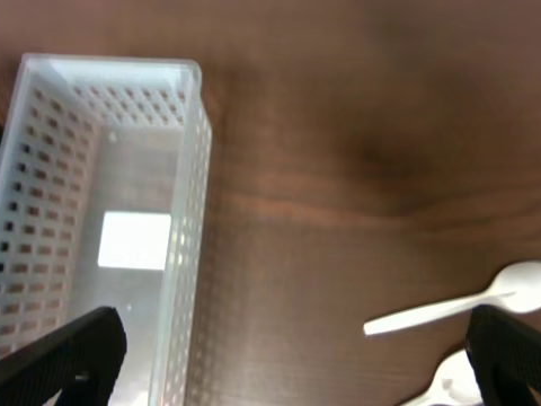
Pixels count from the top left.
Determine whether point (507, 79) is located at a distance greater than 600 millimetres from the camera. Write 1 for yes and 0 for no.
0
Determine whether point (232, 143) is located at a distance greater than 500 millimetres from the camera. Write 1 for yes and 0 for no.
0
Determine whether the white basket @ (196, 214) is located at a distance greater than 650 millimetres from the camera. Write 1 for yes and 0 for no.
0
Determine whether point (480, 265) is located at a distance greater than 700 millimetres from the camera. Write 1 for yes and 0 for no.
0
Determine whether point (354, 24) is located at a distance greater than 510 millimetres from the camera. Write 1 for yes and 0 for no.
0
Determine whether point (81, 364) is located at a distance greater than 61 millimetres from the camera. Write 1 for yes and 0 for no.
1
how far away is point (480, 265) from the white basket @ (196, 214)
235 millimetres
